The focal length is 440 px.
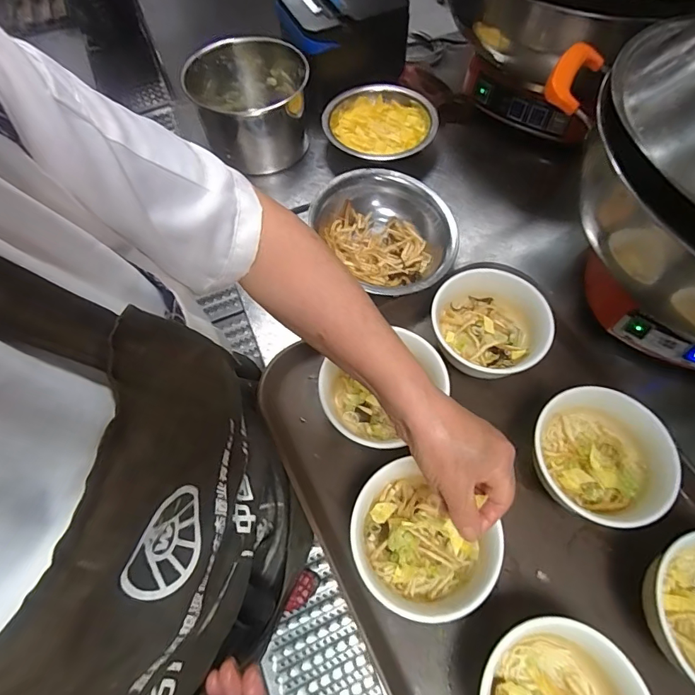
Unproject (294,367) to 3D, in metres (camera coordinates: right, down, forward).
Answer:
(-0.062, 0.024, 0.525)

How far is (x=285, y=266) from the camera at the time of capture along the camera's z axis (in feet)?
1.055

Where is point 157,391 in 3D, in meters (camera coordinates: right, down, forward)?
(-0.096, 0.022, 0.229)

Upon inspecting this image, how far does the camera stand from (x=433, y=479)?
0.302m

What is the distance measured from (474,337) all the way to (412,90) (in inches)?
19.31

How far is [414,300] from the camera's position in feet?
1.777

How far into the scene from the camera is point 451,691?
0.392m

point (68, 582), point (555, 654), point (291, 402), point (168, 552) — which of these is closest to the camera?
point (68, 582)

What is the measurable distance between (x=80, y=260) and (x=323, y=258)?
0.503ft

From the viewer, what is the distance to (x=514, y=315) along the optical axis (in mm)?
525

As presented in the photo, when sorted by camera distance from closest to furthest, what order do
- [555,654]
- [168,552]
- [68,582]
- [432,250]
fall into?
[68,582] → [168,552] → [555,654] → [432,250]

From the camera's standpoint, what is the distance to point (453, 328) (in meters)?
0.518

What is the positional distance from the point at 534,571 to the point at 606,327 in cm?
30.4

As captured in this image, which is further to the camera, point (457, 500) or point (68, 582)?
point (457, 500)

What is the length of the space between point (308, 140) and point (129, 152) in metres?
0.546

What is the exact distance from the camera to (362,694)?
1081 millimetres

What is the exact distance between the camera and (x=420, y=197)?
0.610 meters

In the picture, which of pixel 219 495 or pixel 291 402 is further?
pixel 291 402

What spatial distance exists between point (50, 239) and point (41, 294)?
3.0cm

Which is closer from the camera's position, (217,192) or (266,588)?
(217,192)

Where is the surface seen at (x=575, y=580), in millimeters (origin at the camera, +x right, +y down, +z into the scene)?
(222, 226, 422)

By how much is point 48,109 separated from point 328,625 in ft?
4.072

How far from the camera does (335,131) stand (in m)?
0.695
